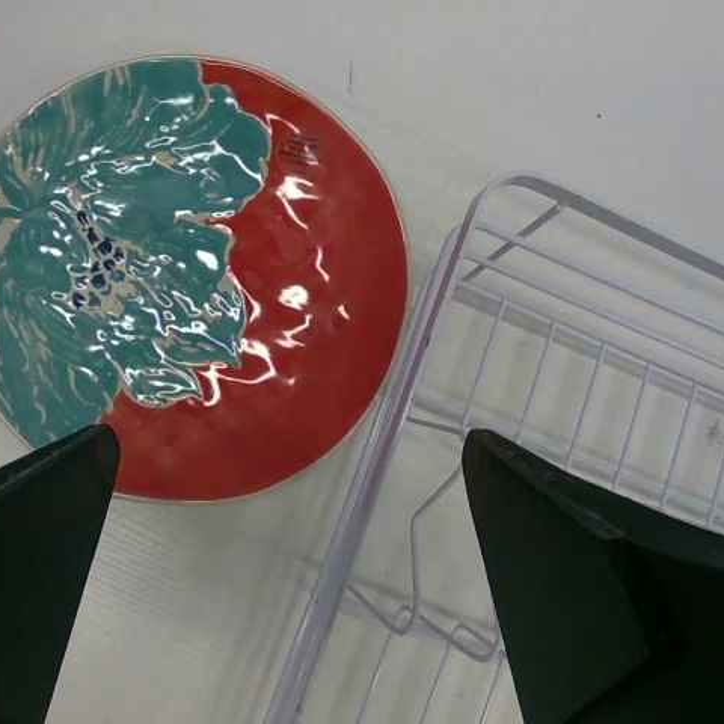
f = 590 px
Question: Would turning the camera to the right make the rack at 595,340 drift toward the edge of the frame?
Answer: no

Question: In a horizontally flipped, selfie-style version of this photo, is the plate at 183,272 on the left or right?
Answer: right

